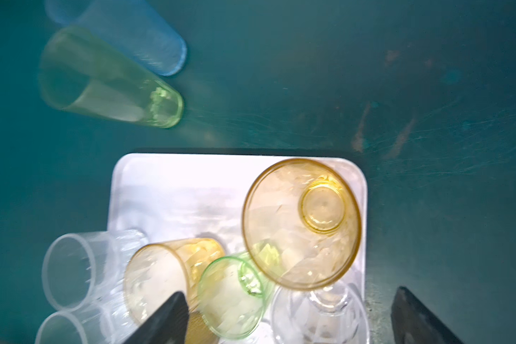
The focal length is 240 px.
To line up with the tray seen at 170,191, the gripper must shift left.
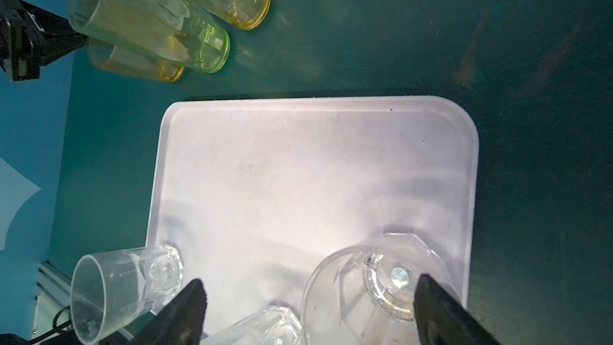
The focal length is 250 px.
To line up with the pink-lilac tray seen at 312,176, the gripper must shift right.
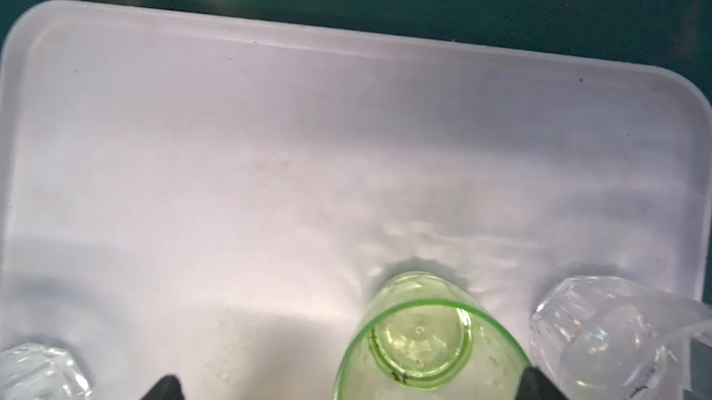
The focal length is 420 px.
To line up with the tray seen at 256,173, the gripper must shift left.
